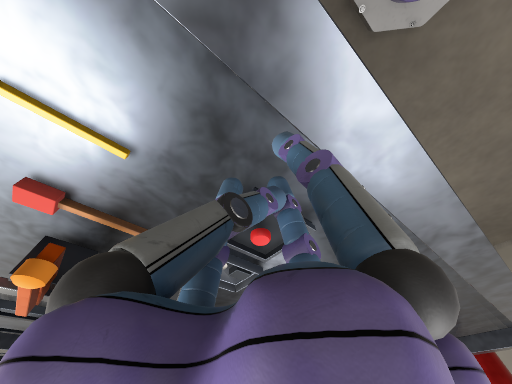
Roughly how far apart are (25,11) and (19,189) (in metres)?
0.29

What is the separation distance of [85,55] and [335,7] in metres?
1.03

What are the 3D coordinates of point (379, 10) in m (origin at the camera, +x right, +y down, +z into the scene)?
(0.521, -0.766, 0.821)

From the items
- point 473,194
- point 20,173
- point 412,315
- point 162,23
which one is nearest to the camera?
point 412,315

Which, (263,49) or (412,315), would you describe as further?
(263,49)

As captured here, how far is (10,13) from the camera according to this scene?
0.22 m

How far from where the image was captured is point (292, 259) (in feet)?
0.46

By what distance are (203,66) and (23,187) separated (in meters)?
0.40

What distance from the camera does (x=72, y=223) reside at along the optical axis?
1.514 feet

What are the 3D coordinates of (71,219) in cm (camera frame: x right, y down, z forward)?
(-42.9, 6.4, 45.2)

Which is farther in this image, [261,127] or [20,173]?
[20,173]

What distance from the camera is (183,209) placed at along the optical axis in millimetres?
437

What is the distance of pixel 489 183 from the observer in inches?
59.68

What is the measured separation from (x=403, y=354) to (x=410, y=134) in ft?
0.97

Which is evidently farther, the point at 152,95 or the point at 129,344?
the point at 152,95

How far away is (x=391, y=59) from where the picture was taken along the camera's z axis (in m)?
0.97

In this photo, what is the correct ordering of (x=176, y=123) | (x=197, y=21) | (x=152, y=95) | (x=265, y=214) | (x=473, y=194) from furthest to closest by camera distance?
1. (x=473, y=194)
2. (x=176, y=123)
3. (x=152, y=95)
4. (x=197, y=21)
5. (x=265, y=214)

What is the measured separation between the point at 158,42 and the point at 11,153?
0.34m

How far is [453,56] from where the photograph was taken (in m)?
0.97

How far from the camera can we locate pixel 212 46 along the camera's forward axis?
183 mm

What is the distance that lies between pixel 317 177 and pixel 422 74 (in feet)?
4.58

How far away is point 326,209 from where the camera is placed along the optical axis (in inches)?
3.03

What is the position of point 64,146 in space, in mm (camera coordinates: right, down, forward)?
(-327, -78, 333)
